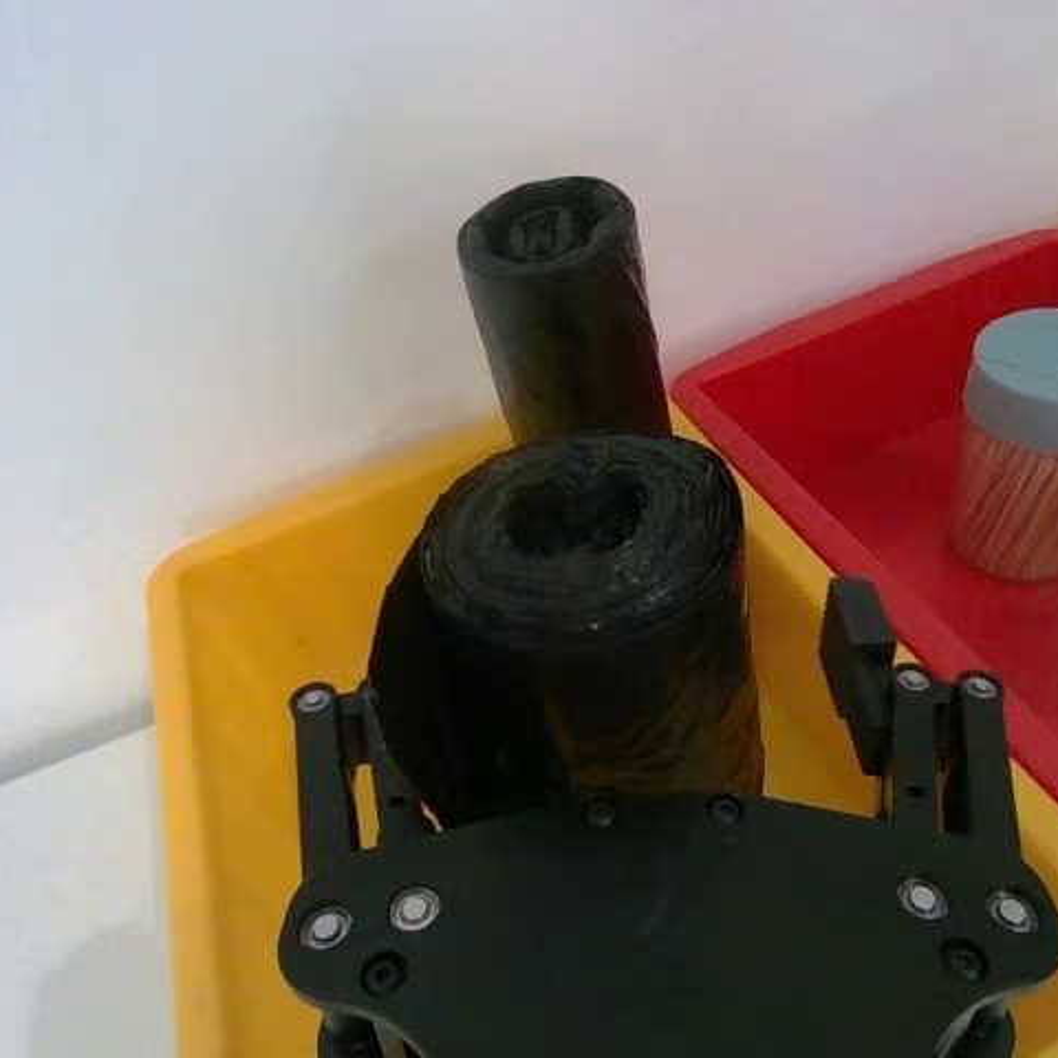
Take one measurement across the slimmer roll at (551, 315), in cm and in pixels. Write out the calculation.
Physical size ≈ 3.8 cm
Endpoints: (480, 328), (647, 300)
Size in the image = √((647 - 480)² + (328 - 300)²) = 169 px
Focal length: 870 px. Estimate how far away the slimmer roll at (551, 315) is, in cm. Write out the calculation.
Depth = focal length × physical size / size in the image = 870 × 3.8 / 169 = 19.6 cm
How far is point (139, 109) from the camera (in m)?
0.206
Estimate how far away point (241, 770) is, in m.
0.240
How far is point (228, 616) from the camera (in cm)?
28.2
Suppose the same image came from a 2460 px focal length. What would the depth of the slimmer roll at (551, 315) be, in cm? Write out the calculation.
Depth = focal length × physical size / size in the image = 2460 × 3.8 / 169 = 55.3 cm
